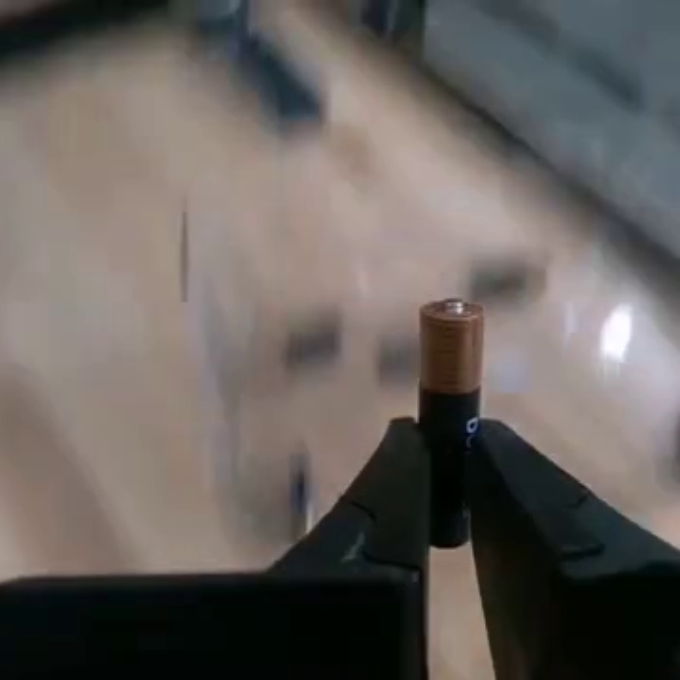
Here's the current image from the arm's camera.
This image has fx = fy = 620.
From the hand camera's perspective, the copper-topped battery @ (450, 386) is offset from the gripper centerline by 16 mm up.
